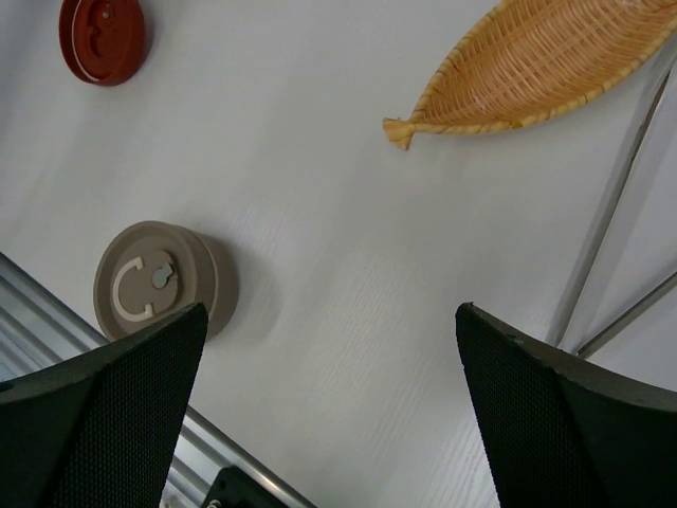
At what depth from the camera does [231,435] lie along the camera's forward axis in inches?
14.90

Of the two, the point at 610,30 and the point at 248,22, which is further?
the point at 248,22

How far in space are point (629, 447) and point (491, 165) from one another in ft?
0.998

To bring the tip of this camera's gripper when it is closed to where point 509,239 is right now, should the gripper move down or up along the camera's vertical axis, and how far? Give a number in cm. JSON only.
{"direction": "up", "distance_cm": 3.4}

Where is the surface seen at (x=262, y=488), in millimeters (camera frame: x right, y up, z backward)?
(-66, -203, -362)

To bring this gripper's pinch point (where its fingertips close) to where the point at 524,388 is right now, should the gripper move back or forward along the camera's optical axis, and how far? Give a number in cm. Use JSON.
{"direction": "back", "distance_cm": 5.1}

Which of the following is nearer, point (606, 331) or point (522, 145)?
point (606, 331)

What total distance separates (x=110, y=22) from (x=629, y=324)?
0.584m

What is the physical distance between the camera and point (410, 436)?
0.330 m

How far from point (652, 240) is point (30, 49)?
71.9 centimetres

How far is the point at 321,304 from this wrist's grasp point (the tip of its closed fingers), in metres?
0.220

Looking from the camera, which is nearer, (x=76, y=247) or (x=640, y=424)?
(x=640, y=424)

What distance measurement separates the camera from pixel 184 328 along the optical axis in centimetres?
12.9

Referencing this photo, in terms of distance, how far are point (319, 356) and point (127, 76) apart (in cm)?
38.2

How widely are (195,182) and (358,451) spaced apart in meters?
0.301

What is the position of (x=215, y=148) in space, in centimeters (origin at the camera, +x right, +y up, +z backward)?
(-12.6, 11.1, -42.3)

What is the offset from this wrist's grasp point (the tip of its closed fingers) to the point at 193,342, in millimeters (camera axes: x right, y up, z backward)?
(-44, -8, 12)

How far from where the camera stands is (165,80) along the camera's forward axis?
0.456 metres

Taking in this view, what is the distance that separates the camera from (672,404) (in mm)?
69

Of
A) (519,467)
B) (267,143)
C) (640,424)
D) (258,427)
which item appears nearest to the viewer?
(640,424)

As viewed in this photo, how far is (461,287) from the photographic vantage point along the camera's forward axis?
333 millimetres

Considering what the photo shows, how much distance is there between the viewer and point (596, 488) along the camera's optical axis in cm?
7.1

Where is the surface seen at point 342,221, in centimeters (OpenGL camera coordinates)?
(0.3, 3.2, -37.1)

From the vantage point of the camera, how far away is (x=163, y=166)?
1.447 feet

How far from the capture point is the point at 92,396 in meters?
0.081

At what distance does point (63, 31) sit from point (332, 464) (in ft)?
1.819

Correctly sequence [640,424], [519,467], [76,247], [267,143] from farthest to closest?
[76,247] > [267,143] > [519,467] > [640,424]
